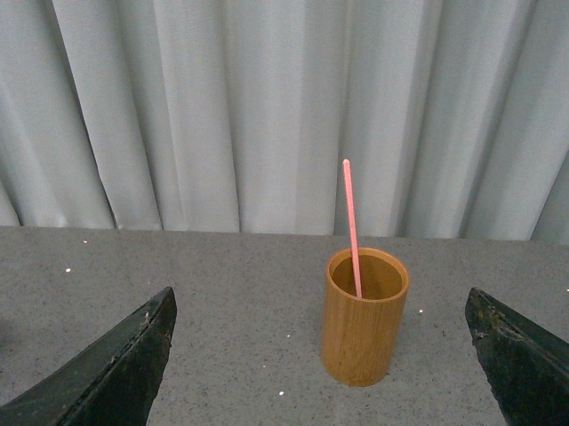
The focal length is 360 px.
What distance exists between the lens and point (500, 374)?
0.279 ft

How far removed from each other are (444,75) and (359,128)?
0.14 meters

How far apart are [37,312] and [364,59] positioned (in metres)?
0.57

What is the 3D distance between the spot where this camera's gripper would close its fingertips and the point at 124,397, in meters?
0.05

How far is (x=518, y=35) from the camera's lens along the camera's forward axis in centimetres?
48.3

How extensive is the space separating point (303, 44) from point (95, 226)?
1.592ft

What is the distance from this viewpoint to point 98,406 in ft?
0.22

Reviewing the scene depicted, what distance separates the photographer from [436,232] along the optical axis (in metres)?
0.64

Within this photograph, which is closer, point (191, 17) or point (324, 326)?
point (324, 326)

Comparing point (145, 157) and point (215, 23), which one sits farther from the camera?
point (145, 157)

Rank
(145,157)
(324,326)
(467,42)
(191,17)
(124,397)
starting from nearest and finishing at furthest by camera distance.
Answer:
1. (124,397)
2. (324,326)
3. (191,17)
4. (467,42)
5. (145,157)

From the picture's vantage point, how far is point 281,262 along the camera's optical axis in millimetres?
565

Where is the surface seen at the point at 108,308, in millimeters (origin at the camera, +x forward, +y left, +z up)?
(480, 240, -124)

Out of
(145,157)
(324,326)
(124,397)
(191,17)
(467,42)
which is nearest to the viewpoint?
(124,397)

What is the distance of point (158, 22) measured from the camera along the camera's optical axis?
45.3 centimetres

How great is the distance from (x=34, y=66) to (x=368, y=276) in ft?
1.77

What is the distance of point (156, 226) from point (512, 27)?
631 millimetres

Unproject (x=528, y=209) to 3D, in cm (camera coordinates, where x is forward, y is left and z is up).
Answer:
(59.7, -41.4, 1.4)

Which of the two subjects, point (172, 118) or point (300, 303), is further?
point (172, 118)

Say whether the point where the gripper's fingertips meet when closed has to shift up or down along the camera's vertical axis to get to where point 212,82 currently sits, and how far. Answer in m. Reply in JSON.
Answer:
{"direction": "up", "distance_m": 0.214}

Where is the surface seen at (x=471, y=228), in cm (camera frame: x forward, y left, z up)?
(67.4, -35.7, -2.1)

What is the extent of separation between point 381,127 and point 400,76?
77 mm

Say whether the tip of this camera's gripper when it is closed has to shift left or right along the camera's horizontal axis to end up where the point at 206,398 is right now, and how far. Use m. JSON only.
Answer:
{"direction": "left", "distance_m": 0.090}

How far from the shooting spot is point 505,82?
514 mm

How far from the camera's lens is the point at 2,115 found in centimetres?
55.9

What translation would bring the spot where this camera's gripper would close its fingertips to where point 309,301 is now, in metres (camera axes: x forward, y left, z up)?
(0.391, -0.027, -0.094)

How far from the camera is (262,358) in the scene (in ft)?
1.35
